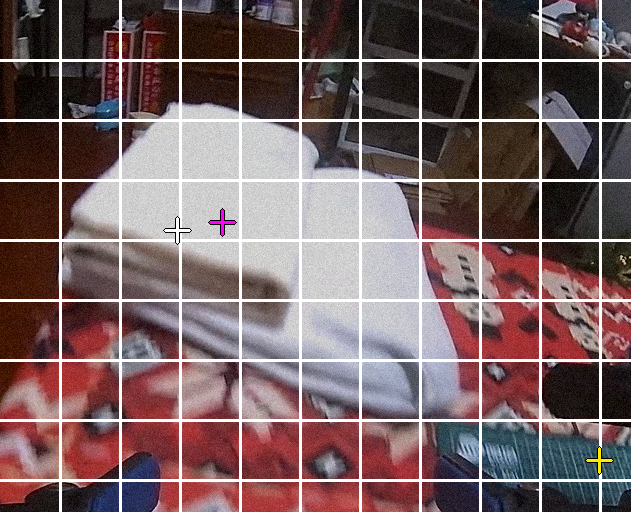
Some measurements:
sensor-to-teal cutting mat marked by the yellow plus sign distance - 307mm
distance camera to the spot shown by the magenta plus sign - 311mm
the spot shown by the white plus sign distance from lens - 289mm
